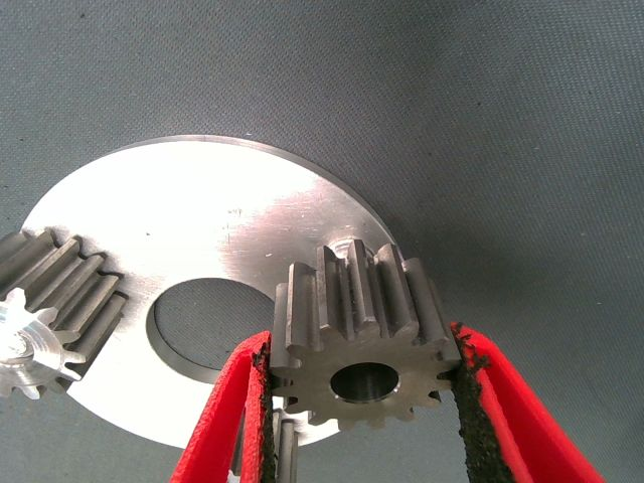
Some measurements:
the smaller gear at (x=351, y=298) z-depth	8.2 cm
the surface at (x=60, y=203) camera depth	11.0 cm
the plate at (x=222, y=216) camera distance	11.2 cm
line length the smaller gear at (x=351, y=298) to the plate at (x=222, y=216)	5.0 cm
